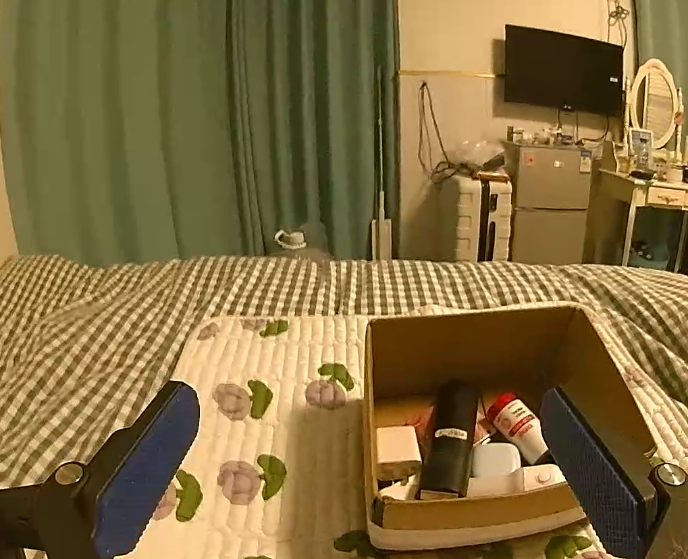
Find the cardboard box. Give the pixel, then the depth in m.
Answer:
(614, 380), 0.302 m

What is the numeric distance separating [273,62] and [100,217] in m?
1.42

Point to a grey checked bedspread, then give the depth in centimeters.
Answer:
(47, 333), 43.4 centimeters

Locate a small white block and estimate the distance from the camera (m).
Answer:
(398, 445), 0.349 m

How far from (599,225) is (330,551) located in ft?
7.50

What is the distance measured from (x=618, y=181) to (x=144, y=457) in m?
2.29

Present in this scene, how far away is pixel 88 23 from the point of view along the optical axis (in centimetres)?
90.4

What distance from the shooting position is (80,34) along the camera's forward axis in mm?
880

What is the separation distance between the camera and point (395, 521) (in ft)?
0.80

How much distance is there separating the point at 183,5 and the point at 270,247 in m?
1.45

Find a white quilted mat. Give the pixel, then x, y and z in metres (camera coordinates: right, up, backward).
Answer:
[277, 481], at (-0.062, -0.183, -0.342)

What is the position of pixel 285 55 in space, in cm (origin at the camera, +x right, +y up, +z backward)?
(-34.3, 124.5, -206.4)

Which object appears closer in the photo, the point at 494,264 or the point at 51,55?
the point at 494,264

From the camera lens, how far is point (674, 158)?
174.6cm

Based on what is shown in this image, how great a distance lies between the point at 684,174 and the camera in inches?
65.66

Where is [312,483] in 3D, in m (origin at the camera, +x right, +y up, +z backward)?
(-0.031, -0.184, -0.344)

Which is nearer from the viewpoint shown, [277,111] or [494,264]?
[494,264]

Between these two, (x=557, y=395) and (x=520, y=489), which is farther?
(x=520, y=489)

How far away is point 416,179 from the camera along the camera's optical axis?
2213 millimetres

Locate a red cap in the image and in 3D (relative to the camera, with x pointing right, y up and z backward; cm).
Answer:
(500, 404), at (15.2, -12.4, -37.4)

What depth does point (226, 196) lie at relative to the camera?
215.7 centimetres

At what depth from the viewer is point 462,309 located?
0.55 metres
